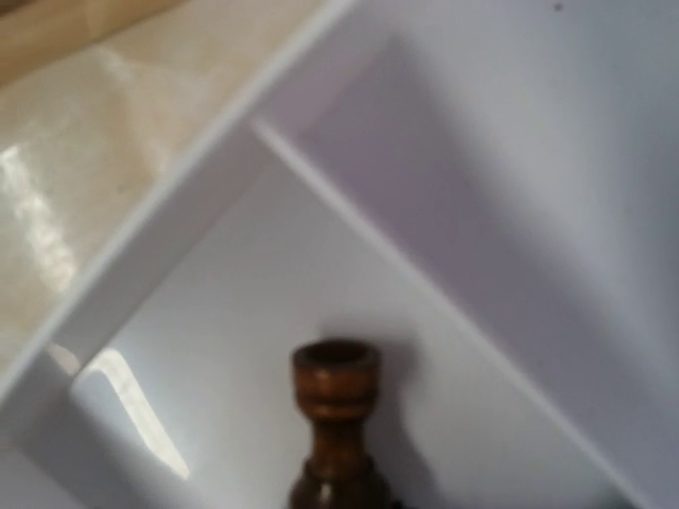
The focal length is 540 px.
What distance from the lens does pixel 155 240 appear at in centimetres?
6.1

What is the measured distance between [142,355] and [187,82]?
0.151 feet

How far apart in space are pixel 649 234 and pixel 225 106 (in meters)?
0.073

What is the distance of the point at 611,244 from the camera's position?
8.3cm

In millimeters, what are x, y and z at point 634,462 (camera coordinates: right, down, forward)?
(56, 39, 90)

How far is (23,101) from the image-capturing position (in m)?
0.083

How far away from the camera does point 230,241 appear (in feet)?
0.278

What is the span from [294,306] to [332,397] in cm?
1.9

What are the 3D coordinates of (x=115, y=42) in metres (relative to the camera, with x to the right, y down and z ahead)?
(-0.035, -0.034, 0.081)

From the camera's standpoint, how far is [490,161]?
82mm

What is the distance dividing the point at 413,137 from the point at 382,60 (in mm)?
13

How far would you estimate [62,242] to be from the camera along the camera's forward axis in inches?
3.42

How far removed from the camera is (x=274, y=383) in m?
0.088

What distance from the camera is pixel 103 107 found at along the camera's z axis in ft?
0.272

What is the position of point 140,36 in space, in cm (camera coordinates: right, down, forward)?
(-3.1, -3.5, 8.1)

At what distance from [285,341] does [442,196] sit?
0.112 feet

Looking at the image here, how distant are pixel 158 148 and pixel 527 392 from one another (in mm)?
74

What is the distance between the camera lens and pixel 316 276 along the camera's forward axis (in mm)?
85
